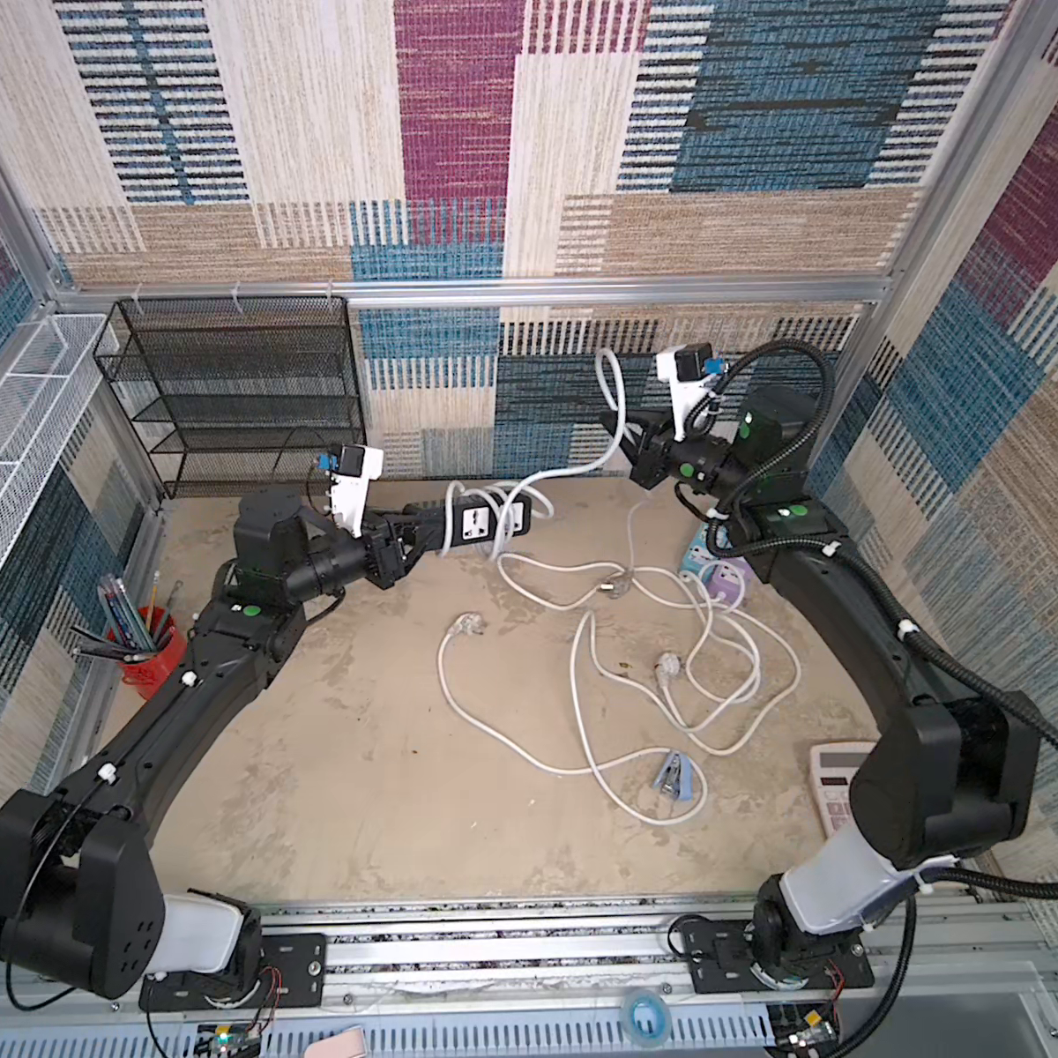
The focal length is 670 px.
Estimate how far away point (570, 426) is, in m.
1.190
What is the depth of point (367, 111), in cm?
78.4
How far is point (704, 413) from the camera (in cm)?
67.9
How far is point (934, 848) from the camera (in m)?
0.470
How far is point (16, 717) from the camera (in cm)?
86.7
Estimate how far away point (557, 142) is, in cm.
81.7
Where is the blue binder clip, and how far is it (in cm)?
(676, 777), 86.5 cm
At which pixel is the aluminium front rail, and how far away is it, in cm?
(451, 978), 75.2 cm
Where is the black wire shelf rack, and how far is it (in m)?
(197, 374), 1.083 m
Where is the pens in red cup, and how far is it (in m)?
(131, 638), 0.919 m
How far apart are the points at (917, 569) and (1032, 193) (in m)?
0.473
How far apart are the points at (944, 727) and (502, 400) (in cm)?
82.2
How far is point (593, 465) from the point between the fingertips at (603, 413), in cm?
9.3
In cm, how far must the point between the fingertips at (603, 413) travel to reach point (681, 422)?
11.1
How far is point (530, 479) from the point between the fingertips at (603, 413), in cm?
12.8
